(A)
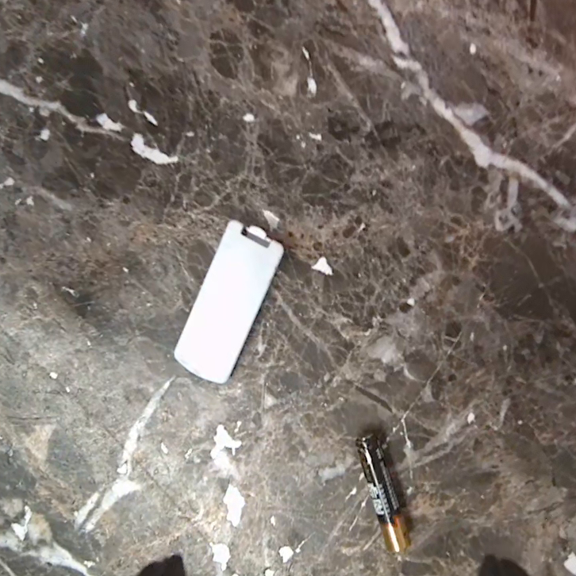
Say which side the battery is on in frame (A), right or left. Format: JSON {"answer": "right"}
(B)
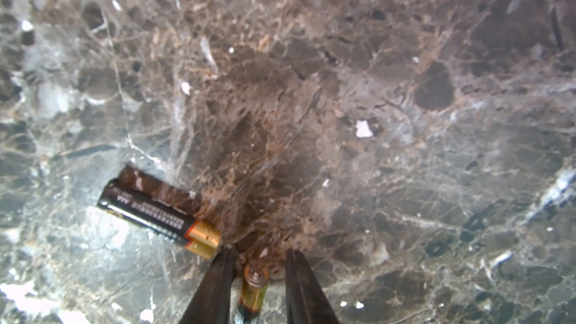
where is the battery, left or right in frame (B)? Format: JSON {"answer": "left"}
